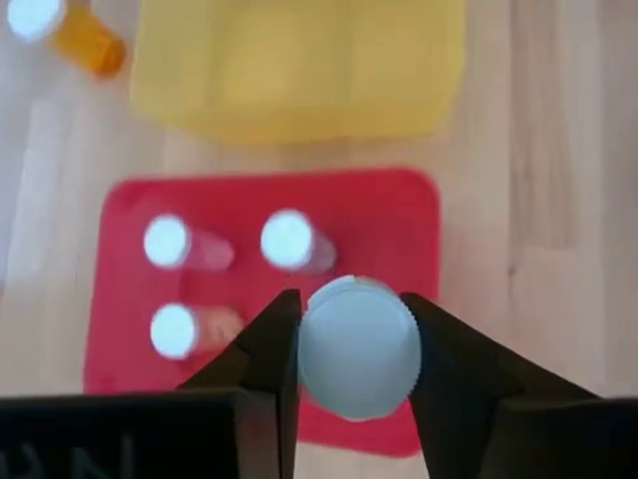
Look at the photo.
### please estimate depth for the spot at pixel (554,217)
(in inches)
The depth is 9.4 inches.

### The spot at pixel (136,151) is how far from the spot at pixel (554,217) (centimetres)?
29.0 centimetres

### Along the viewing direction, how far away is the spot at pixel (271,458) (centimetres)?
6.1 centimetres or so.

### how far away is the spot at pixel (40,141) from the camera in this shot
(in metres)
0.358 metres from the camera.

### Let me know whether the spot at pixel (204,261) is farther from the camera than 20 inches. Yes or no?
No

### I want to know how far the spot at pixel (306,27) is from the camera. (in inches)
Approximately 11.8 inches.

